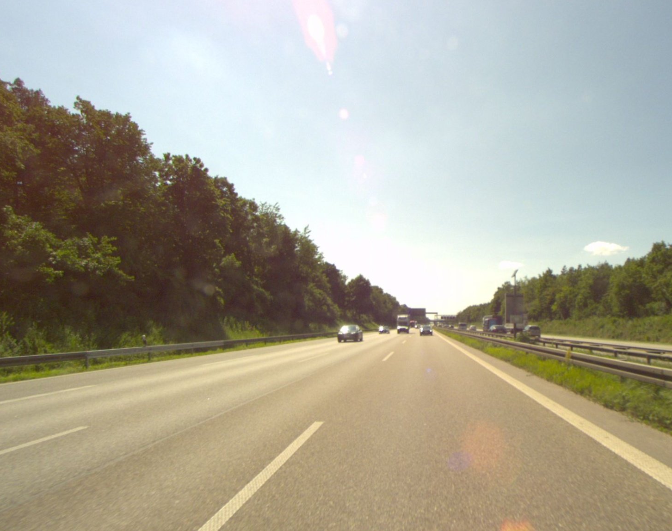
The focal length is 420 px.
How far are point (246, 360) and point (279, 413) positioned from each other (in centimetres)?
1483

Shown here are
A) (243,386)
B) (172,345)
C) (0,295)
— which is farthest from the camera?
(172,345)

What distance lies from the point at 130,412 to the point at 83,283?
22416 millimetres

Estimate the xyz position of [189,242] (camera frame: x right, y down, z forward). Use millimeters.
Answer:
(-13601, -1867, 45577)

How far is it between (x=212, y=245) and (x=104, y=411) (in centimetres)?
3605

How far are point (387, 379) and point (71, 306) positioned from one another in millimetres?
22419

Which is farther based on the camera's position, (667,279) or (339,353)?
(667,279)

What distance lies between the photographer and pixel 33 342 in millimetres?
21908

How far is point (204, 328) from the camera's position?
119 ft

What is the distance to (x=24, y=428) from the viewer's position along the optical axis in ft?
27.4

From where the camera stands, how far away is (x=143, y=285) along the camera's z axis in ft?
108

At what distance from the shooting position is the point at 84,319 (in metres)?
27.6

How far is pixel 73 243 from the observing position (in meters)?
28.4

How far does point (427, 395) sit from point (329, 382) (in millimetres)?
3908

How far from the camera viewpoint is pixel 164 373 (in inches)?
679

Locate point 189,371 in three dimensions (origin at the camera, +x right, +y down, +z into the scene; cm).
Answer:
(-554, 428, 1755)

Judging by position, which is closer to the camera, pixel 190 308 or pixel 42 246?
pixel 42 246

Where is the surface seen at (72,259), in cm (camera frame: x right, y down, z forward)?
(-1374, 2, 2624)

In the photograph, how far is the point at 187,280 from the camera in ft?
143

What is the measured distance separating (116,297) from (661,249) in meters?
70.6

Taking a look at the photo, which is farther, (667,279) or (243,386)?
(667,279)

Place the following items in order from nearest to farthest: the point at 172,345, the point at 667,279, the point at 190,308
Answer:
the point at 172,345
the point at 190,308
the point at 667,279

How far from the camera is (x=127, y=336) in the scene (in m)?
27.0
